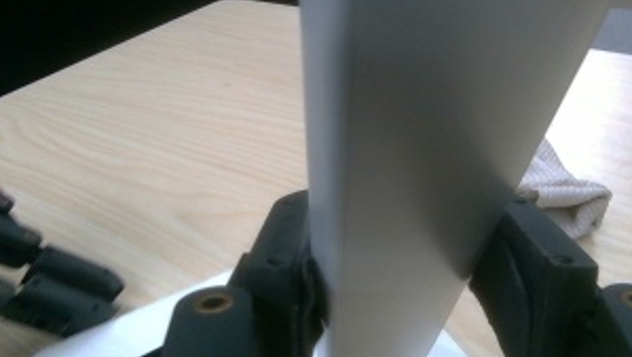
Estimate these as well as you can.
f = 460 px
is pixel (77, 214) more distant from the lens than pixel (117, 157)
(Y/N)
N
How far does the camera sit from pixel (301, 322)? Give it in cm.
approximately 7.5 cm
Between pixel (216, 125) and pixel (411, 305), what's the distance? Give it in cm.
approximately 31.2 cm
